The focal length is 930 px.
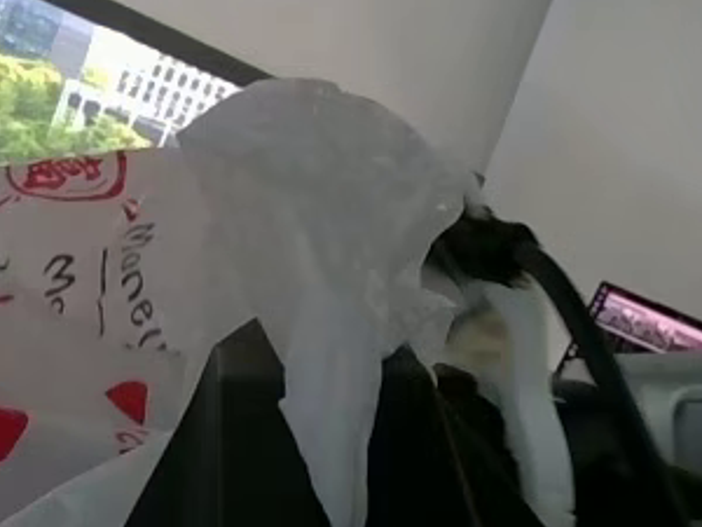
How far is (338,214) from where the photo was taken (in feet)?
0.33

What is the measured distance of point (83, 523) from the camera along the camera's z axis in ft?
0.29

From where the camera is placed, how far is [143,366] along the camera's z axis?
136 mm

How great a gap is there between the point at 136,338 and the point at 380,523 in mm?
78

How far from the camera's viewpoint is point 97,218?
15.0cm

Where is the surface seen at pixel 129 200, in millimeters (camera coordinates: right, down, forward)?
(-36, -10, 150)

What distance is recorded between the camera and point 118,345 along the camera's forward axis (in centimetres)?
13.7

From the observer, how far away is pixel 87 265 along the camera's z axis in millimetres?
145

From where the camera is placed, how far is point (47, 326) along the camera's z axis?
13.9 cm

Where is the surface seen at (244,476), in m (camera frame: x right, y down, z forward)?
(-0.008, 0.015, 0.066)

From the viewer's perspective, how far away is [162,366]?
0.14 m

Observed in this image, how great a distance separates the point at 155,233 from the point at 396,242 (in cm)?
5.9

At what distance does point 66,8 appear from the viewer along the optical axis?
3.124 ft

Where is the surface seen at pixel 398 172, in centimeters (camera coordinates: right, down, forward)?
(0.5, -1.1, 10.9)
